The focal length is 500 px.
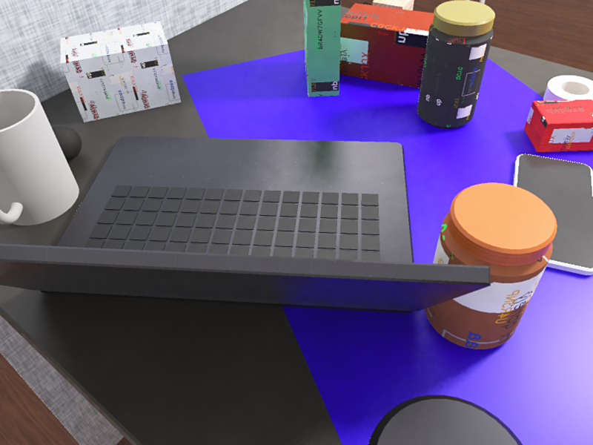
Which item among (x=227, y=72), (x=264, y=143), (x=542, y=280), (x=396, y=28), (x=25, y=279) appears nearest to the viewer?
(x=25, y=279)

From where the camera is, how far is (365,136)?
575mm

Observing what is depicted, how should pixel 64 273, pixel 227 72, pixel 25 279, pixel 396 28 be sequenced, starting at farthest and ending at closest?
1. pixel 227 72
2. pixel 396 28
3. pixel 25 279
4. pixel 64 273

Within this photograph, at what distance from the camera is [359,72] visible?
66.4 cm

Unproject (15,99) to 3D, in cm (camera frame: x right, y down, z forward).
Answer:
(-26.7, -11.7, 47.8)

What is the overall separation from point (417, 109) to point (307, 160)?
6.33 inches

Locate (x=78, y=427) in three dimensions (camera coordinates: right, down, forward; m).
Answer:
(-0.433, 0.407, 0.998)

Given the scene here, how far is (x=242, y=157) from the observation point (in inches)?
21.13

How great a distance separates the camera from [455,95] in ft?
1.780

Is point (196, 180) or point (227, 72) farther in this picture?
point (227, 72)

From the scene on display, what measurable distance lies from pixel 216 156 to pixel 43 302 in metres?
0.220

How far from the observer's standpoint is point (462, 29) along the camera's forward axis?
0.495m

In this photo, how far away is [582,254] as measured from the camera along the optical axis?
0.428 meters

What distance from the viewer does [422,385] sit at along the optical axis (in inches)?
14.14

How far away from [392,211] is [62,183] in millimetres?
321

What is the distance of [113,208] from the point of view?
19.12 inches

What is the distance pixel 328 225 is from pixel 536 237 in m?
0.192

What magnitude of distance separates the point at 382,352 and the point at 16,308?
0.304 meters

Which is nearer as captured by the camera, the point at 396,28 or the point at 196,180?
the point at 196,180

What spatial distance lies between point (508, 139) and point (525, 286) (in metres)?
0.287

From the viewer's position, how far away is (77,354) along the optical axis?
38.8 centimetres

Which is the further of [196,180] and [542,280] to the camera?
[196,180]

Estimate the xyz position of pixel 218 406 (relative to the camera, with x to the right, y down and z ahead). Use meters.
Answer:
(-0.055, 0.130, 0.354)
